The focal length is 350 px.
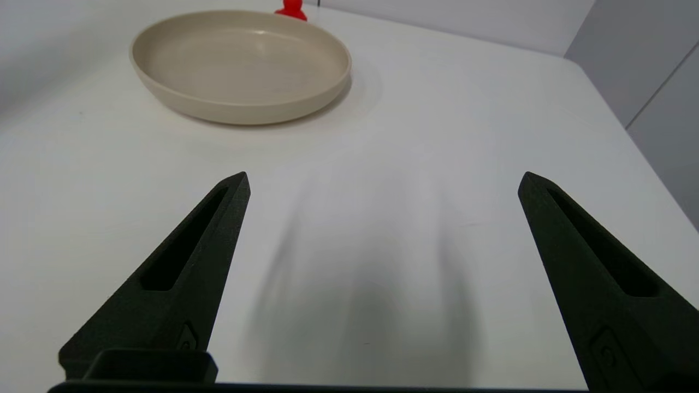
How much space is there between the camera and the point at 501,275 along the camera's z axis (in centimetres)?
22.8

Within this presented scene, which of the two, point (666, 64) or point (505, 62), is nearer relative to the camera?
point (505, 62)

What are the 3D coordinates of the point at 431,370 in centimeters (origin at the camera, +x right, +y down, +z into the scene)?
(4.1, 8.7, 17.8)

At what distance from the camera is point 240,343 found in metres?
0.175

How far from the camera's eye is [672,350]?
6.7 cm

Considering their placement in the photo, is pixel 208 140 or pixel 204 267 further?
pixel 208 140

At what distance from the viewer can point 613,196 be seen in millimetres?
310

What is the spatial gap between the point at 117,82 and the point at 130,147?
0.369 feet

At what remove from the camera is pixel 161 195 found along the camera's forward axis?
0.791ft

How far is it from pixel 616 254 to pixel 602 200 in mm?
261

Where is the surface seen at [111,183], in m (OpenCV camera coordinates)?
(-0.166, -0.011, 0.242)

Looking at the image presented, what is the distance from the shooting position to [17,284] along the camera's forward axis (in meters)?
0.182

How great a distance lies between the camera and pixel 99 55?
1.225 feet

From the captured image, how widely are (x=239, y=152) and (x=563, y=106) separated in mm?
393

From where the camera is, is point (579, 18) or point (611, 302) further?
point (579, 18)

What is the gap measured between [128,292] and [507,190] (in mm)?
285

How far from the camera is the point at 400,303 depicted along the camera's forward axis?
0.204m

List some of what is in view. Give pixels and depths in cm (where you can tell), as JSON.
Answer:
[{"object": "plate", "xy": [240, 63], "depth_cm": 38.5}, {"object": "duck", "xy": [290, 9]}]
